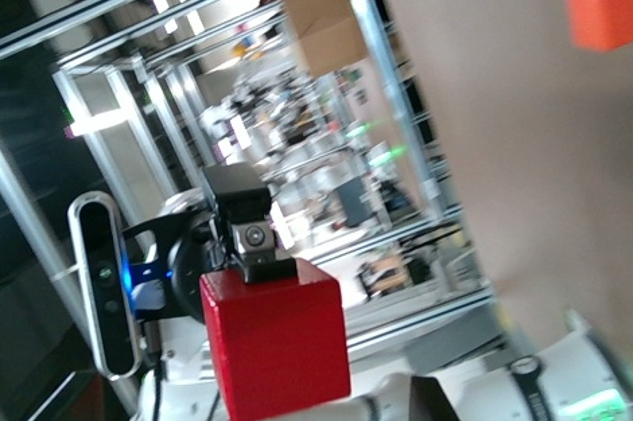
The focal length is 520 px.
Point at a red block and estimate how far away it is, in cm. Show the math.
Pixel: (278, 331)
Endpoints: (268, 283), (291, 411)
Size in pixels = sqrt((291 - 268)**2 + (411 - 283)**2) = 130 px
True size ~ 3.6 cm
Distance from the camera = focal length * true size / size in pixels = 520 * 3.6 / 130 = 14.4 cm
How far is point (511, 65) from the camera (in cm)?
75.9
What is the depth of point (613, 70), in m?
0.520
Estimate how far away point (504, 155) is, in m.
0.952
